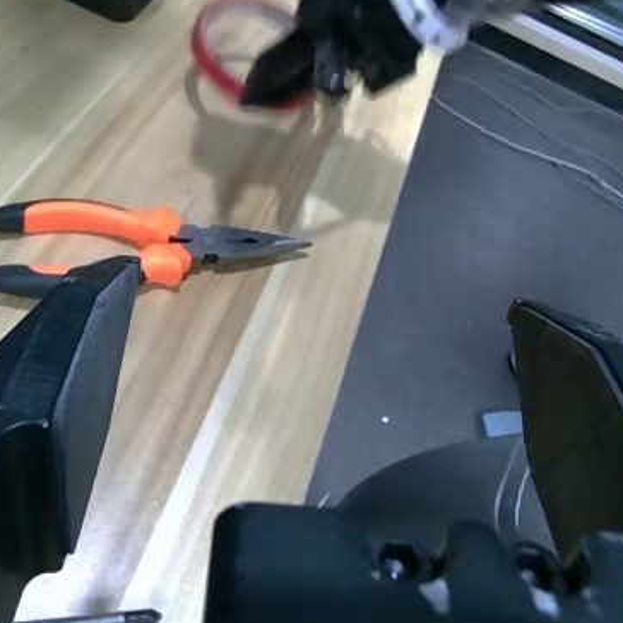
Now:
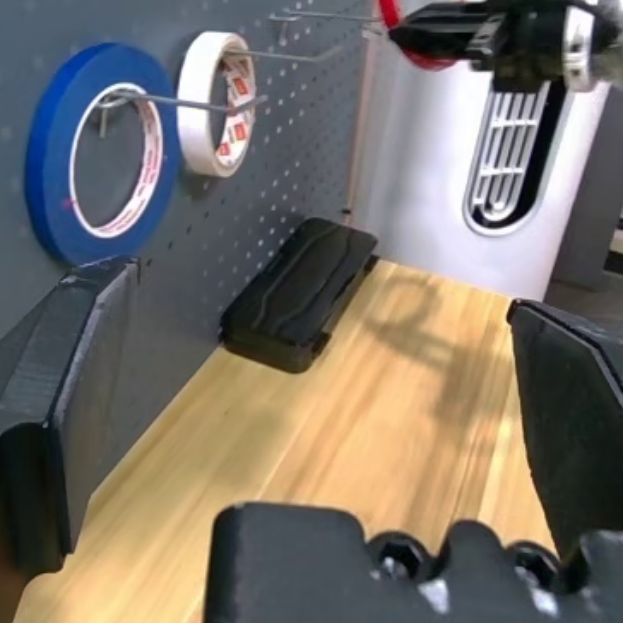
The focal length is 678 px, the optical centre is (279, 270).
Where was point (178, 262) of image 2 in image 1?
out of view
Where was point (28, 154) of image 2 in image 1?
out of view
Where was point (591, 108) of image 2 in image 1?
out of view
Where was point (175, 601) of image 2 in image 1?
out of view
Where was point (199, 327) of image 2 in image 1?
out of view
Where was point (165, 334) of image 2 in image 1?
out of view
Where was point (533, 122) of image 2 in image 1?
out of view
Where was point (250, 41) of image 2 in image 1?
out of view
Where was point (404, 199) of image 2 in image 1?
out of view
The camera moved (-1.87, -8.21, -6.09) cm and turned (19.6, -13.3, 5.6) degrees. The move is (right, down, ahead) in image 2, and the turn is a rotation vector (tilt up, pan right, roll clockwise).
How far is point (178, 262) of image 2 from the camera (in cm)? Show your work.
In image 1: out of view, so can't triangulate
Estimated depth ~ 46.8 cm
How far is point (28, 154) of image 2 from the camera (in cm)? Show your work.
In image 1: out of view, so can't triangulate
Estimated depth ~ 30.6 cm
